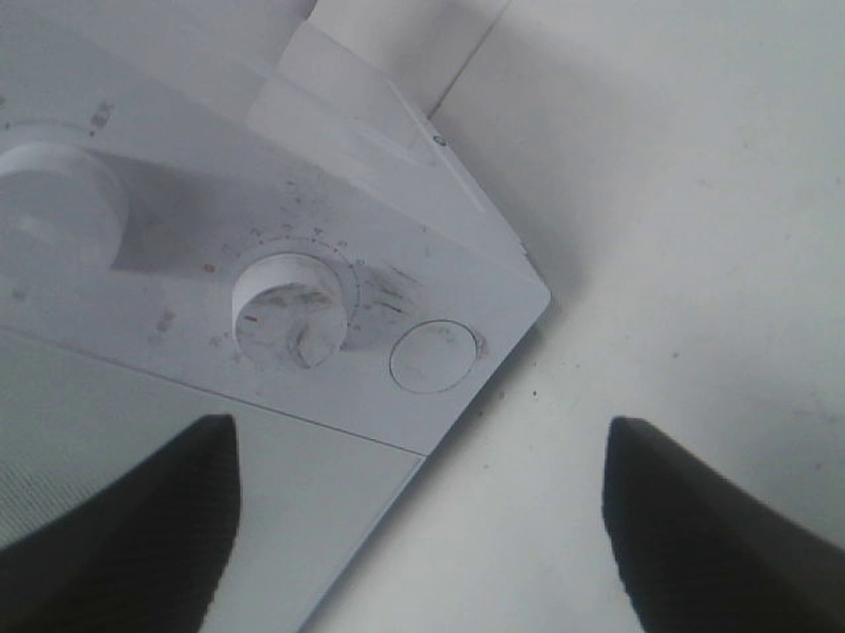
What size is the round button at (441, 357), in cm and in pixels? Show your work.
Physical size ≈ 3.5 cm
Edge pixels: (391, 357), (475, 357)
Size in pixels = 475 − 391 = 84 px
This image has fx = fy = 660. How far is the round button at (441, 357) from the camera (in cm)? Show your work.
Distance = focal length × physical size / size in pixels = 660 × 3.5 / 84 = 27.5 cm
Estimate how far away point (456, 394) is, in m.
0.270
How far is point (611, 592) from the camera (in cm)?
21.0
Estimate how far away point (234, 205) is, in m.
0.203
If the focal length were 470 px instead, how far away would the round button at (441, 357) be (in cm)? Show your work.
Distance = focal length × physical size / size in pixels = 470 × 3.5 / 84 = 19.6 cm
